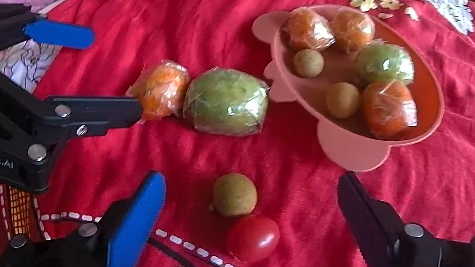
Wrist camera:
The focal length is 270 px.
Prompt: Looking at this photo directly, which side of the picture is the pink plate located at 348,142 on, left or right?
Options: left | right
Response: right

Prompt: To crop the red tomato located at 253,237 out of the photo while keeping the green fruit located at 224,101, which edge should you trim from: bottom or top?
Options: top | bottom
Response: bottom

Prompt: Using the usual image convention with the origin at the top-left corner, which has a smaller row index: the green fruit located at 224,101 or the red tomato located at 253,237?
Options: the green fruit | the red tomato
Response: the green fruit

